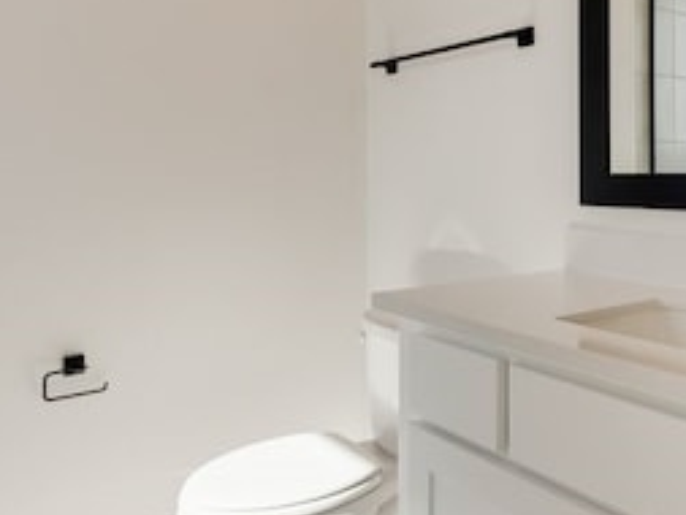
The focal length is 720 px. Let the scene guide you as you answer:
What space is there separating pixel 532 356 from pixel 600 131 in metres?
0.68

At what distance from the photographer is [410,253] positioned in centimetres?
209

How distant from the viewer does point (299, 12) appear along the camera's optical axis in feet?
6.84

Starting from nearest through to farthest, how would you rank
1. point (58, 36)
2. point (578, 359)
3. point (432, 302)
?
point (578, 359), point (432, 302), point (58, 36)

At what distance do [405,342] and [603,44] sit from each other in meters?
0.75

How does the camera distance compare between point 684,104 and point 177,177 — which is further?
point 177,177

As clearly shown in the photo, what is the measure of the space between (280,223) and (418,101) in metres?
0.53

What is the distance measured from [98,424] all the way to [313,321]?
2.05 ft

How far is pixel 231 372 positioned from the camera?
2112 mm

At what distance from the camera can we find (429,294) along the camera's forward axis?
130cm

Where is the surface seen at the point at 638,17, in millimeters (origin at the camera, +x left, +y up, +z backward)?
(-610, 492, -1372)

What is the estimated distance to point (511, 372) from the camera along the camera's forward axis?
3.47 feet

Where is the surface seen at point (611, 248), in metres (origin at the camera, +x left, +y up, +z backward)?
(-0.56, 0.02, -1.43)

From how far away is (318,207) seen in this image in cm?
219

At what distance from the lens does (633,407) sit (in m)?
0.88

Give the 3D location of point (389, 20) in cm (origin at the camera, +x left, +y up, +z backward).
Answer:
(-15, 72, -209)

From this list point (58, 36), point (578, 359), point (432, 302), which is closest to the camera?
point (578, 359)

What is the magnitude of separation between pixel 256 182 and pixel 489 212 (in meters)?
0.68

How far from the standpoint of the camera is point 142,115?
189 centimetres

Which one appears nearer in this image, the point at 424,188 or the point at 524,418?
the point at 524,418

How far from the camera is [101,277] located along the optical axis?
1.90m

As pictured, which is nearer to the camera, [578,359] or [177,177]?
[578,359]

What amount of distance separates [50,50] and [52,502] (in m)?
1.09
